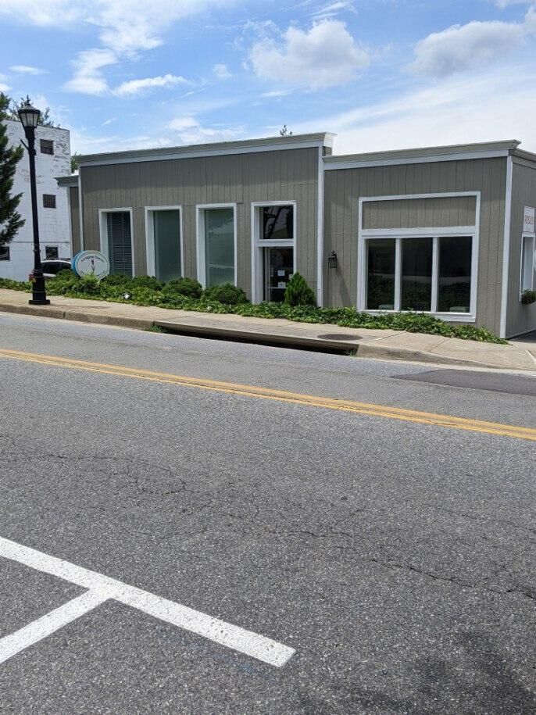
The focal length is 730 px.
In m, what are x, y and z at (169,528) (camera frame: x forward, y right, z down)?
(4.39, -0.60, 1.03)

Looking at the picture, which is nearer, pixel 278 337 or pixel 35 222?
pixel 278 337

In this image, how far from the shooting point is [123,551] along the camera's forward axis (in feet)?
13.4

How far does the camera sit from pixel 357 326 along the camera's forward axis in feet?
51.2

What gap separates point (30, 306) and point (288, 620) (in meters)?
15.6

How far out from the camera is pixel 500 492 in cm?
503

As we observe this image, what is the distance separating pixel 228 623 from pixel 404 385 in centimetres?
615

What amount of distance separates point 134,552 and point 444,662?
1.80 meters

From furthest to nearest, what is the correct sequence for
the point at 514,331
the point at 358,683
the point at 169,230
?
the point at 169,230
the point at 514,331
the point at 358,683

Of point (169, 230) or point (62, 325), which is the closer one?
point (62, 325)

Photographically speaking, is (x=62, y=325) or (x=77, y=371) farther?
(x=62, y=325)

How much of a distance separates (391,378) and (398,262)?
8201 mm

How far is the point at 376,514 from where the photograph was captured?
15.2 feet

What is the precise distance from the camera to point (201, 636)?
3238 millimetres

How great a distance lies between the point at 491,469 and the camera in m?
5.54

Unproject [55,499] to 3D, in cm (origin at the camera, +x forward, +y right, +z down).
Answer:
(484, -141, 95)

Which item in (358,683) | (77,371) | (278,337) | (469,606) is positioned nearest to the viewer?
(358,683)

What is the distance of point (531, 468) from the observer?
5547 mm

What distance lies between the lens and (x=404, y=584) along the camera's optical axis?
12.3 ft

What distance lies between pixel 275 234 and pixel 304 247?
3.51 ft

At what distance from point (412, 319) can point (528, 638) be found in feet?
42.5

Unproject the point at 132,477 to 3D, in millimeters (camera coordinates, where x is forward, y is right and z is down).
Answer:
(5270, -984, 873)

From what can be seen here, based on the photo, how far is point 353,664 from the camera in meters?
3.07
